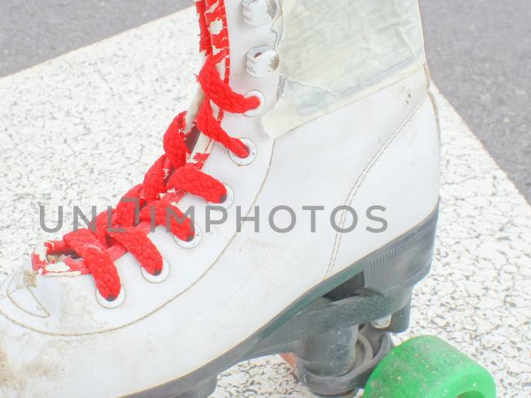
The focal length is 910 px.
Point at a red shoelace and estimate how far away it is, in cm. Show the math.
Location: (159, 190)
Endpoints: (94, 282), (236, 94)
Apparent span = sqrt((236 - 94)^2 + (282 - 94)^2) = 236 px
Actual span ≈ 9.4 cm
Distance = focal length * actual span / apparent span = 910 * 9.4 / 236 = 36.2 cm
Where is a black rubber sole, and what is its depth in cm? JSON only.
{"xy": [280, 334], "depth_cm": 38.6}
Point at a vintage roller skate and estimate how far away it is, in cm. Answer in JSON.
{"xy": [241, 242], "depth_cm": 36.6}
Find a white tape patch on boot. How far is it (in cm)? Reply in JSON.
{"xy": [351, 10], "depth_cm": 36.4}
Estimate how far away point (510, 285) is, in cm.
51.3
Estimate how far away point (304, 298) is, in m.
0.383
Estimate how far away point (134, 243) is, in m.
0.352
